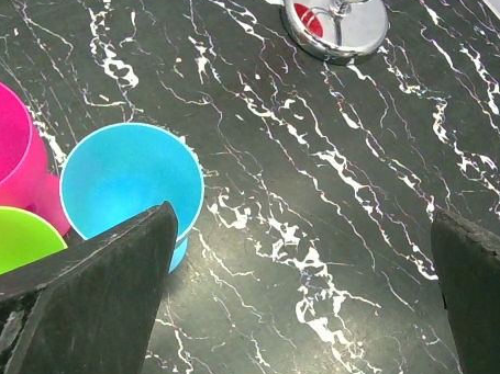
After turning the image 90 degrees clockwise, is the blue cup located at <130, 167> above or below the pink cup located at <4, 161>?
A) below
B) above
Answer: A
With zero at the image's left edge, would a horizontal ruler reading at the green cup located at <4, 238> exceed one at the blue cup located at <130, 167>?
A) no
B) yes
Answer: A
